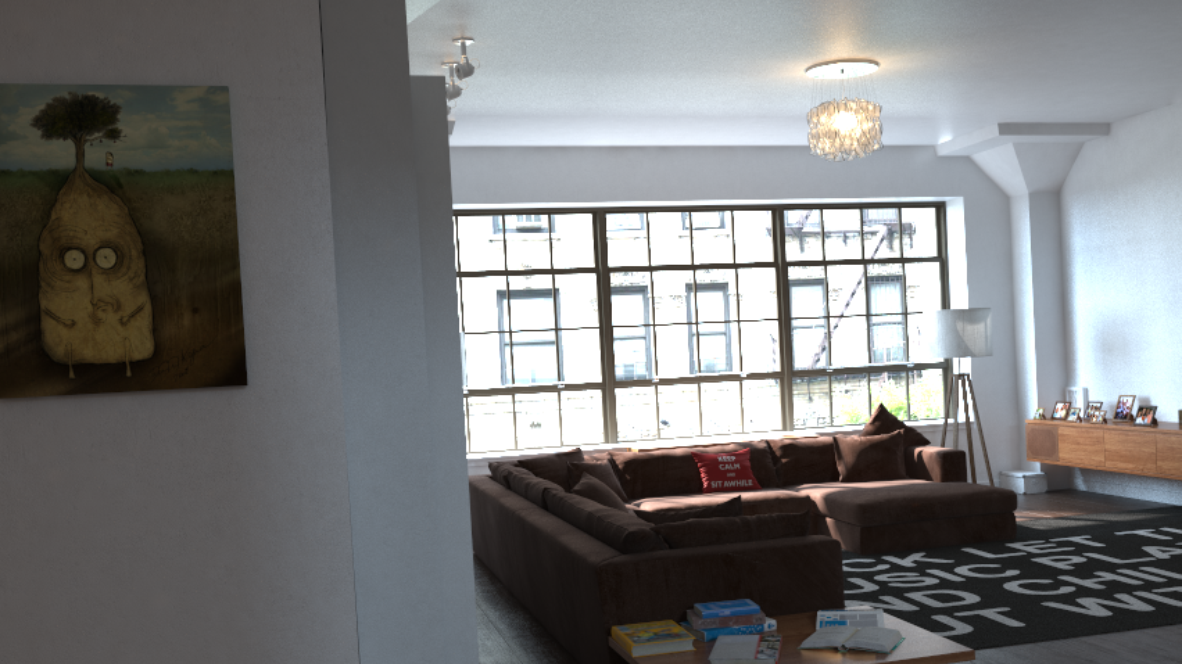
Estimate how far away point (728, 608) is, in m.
4.735
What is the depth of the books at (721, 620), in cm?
474.9
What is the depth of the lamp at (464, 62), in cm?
624.8
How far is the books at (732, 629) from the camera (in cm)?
474.8
